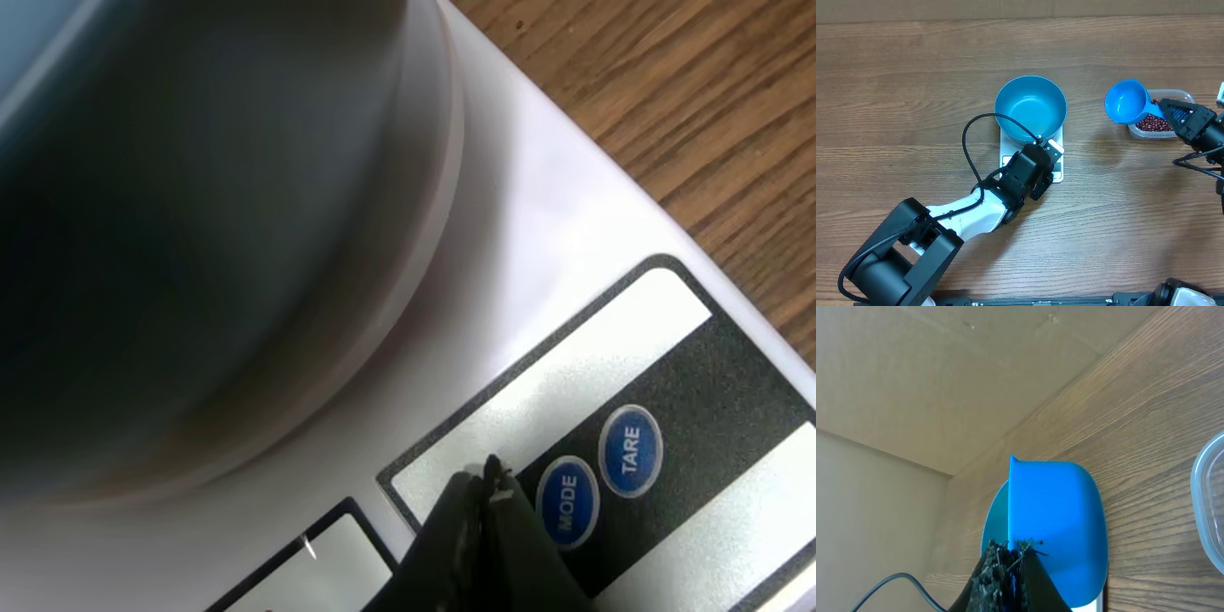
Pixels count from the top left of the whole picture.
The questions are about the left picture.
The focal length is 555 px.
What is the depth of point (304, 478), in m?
0.102
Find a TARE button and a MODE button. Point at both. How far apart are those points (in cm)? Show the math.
TARE button: pixel (630, 449), depth: about 9.6 cm
MODE button: pixel (567, 500), depth: about 9.6 cm
Gap in the image plane: about 1.4 cm
Depth gap = 9.6 - 9.6 = 0.0 cm
Straight-line distance = sqrt(gap in the image plane^2 + depth gap^2) = sqrt(1.4^2 + 0.0^2) = 1.4 cm
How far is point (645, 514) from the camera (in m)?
0.094
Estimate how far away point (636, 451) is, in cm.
9.6
